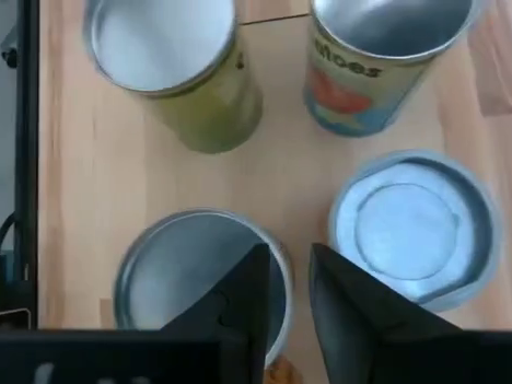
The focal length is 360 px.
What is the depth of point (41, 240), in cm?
29.7
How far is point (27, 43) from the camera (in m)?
0.325
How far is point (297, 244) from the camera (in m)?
0.258
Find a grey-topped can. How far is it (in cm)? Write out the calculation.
Pixel: (417, 229)
Opposite edges: (354, 176), (493, 274)
Span in the image = sqrt((493 - 354)**2 + (274 - 176)**2) = 170 px
Real span ~ 6.4 cm
Distance = focal length * real span / span in the image = 360 * 6.4 / 170 = 13.6 cm
